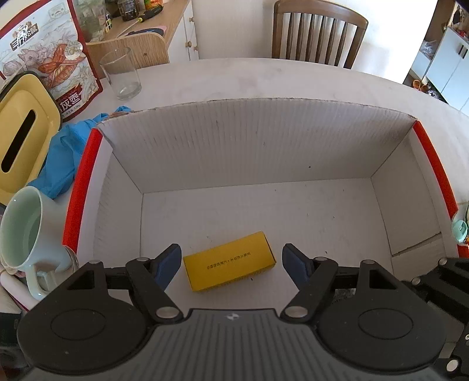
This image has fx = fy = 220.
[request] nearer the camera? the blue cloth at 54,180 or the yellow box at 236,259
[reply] The yellow box
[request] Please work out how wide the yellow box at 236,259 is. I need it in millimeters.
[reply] 29 mm
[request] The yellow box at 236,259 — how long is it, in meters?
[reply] 0.069 m
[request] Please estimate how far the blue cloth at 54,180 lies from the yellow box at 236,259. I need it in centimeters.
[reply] 24.2 cm
